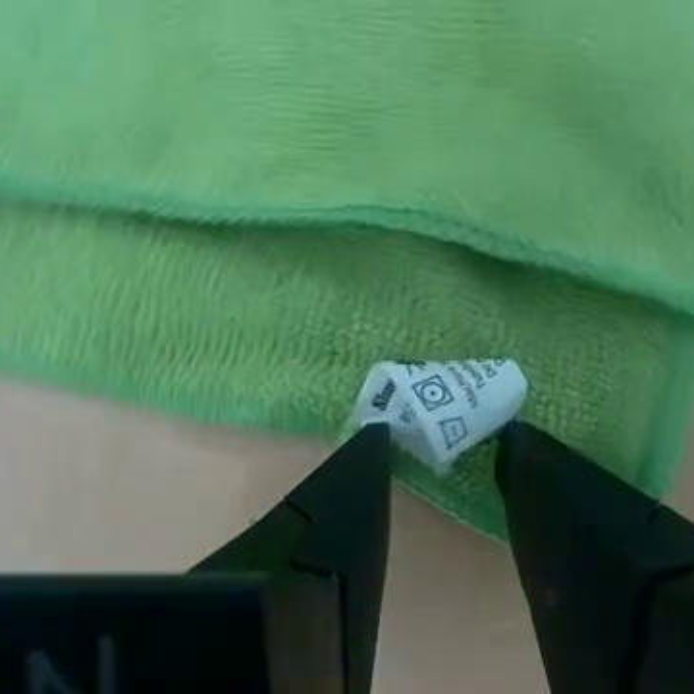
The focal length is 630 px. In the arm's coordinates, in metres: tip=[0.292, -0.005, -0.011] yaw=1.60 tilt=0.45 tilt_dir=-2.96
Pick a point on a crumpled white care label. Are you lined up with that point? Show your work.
Crumpled white care label: at (440, 403)
Going straight down, the gripper lands at: (444, 461)
Gap right in the image ≈ -0.001 m
Gap up in the image ≈ 0.010 m
Image right, in the arm's axes = (cos(yaw), sin(yaw)) = (cos(1.60), sin(1.60)) = (-0.029, 1.000)
Image up, in the arm's axes = (-sin(yaw), cos(yaw)) = (-1.000, -0.029)
Move = gap right · image right + gap up · image up = -0.001 · (-0.029, 1.000) + 0.010 · (-1.000, -0.029) = (-0.010, -0.001) m
Target = tip + move = (0.292, -0.005) + (-0.010, -0.001) = (0.282, -0.006) m
Distance to move = √((-0.010)² + (-0.001)²) = 0.010 m
Lined up (within 0.02 m)? 0.010 < 0.02, so yes
